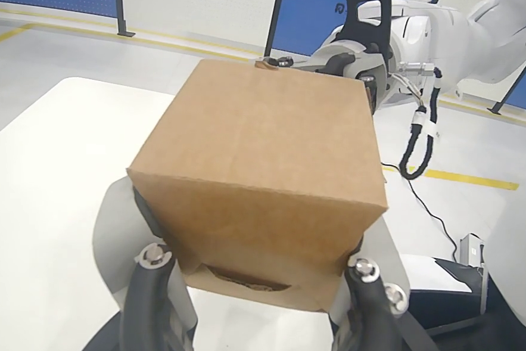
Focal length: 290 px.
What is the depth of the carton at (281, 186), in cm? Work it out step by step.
Actual size ≈ 7.6 cm
Edge pixels: (131, 162), (387, 204)
Size in pixels = sqrt((387 - 131)^2 + (204 - 162)^2) = 259 px
Distance from the camera = focal length * actual size / size in pixels = 290 * 7.6 / 259 = 8.5 cm
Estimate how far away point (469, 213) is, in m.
1.675
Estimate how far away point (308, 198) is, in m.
0.081
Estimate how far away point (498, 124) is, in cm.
300.7
